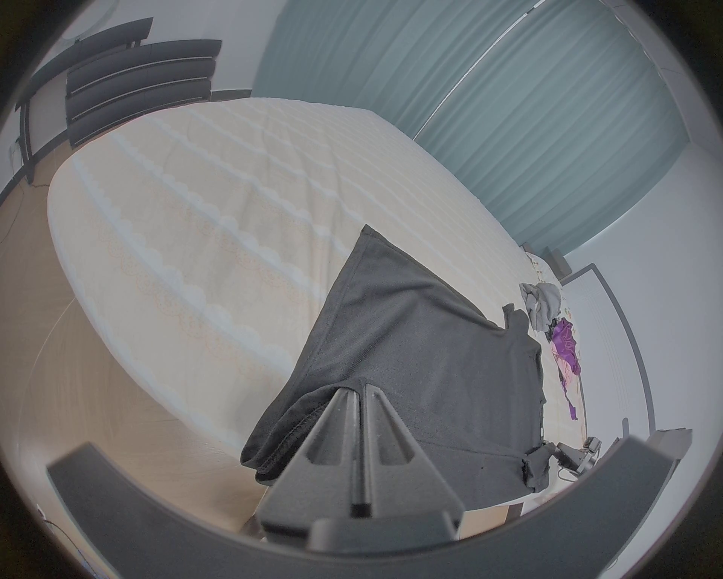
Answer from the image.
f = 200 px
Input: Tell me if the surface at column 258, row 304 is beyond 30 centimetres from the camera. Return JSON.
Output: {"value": false}
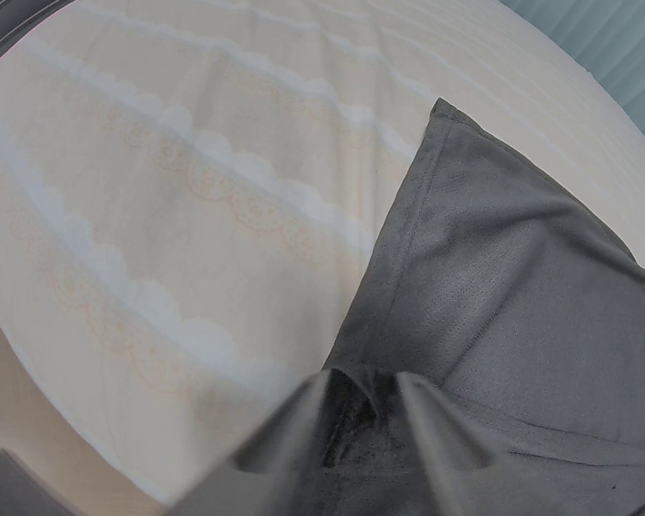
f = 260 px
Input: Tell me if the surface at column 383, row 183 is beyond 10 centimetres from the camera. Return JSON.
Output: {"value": true}
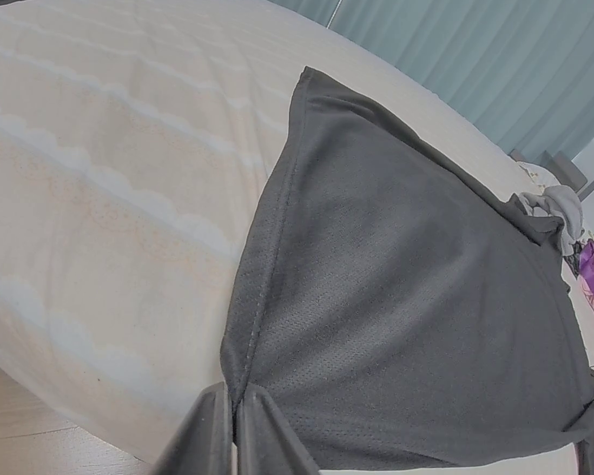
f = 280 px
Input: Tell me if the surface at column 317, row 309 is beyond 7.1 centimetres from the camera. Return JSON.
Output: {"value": true}
